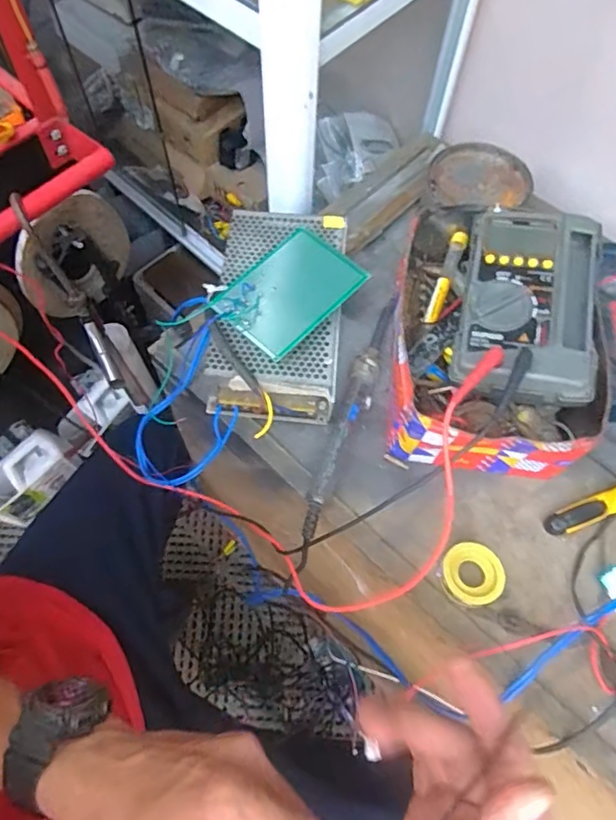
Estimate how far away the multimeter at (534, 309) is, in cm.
44.0
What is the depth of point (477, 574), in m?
0.427
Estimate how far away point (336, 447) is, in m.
0.482
